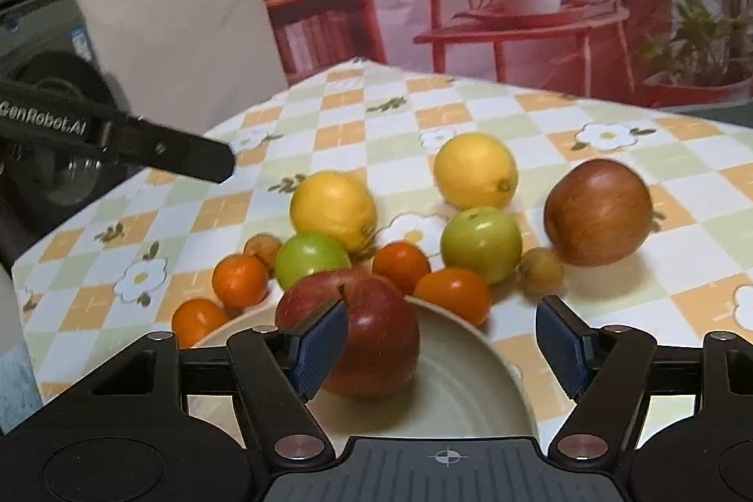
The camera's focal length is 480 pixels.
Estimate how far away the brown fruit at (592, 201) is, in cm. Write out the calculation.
Actual size ≈ 5.8 cm
Opposite edges: (575, 168), (621, 259)
Apparent size = √((621 − 575)² + (259 − 168)²) = 102 px
Depth = focal length × actual size / apparent size = 480 × 5.8 / 102 = 27.3 cm
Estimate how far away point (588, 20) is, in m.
0.95
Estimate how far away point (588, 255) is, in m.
0.26
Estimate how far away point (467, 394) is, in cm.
21.3
